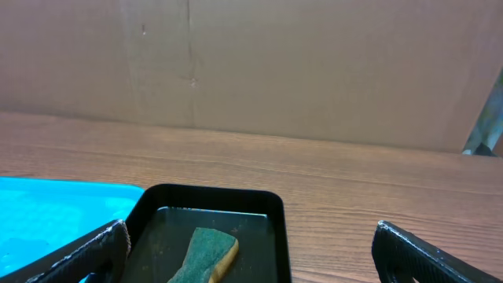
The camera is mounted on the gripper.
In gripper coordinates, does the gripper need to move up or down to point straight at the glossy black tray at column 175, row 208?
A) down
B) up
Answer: A
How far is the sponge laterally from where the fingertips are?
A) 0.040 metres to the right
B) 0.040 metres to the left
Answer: B
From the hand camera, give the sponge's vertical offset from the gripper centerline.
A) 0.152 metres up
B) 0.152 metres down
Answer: B
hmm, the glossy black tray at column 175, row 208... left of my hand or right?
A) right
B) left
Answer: B
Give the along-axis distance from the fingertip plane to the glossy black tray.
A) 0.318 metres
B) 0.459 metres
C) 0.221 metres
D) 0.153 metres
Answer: C
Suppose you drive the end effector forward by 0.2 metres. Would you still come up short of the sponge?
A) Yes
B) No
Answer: B
